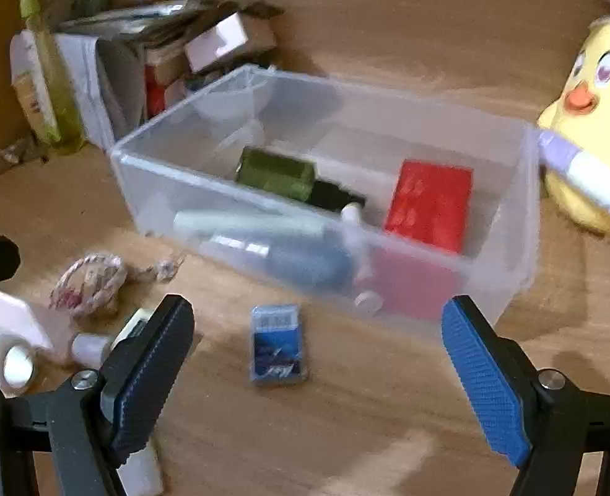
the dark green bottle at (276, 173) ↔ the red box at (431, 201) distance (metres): 0.109
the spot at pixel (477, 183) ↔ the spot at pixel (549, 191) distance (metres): 0.080
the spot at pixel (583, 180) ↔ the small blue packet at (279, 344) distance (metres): 0.212
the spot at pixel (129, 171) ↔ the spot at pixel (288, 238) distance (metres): 0.121
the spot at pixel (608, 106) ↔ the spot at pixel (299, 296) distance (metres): 0.246
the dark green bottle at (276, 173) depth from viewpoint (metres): 0.256
